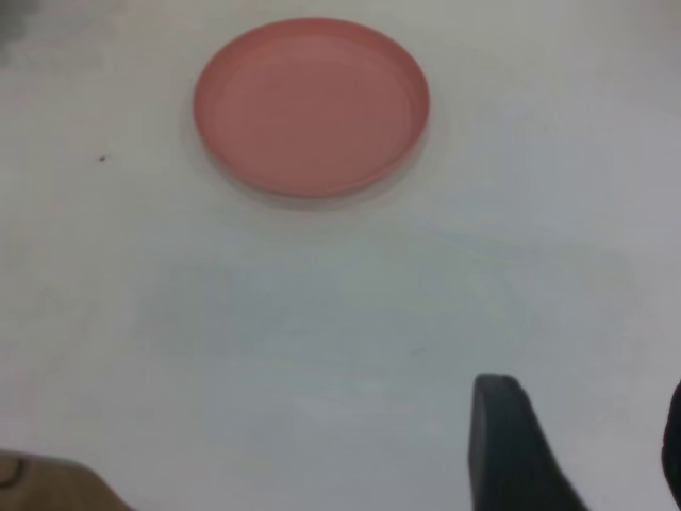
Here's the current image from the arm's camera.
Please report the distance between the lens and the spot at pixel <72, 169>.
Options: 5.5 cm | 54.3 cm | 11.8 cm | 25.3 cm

54.3 cm

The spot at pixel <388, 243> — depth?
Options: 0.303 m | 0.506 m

0.506 m

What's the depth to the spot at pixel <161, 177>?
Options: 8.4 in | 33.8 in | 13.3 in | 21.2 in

21.2 in

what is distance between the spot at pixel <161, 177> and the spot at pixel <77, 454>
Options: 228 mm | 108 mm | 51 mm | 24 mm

228 mm

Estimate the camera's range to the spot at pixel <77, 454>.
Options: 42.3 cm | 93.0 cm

42.3 cm

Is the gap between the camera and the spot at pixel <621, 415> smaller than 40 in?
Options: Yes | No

Yes

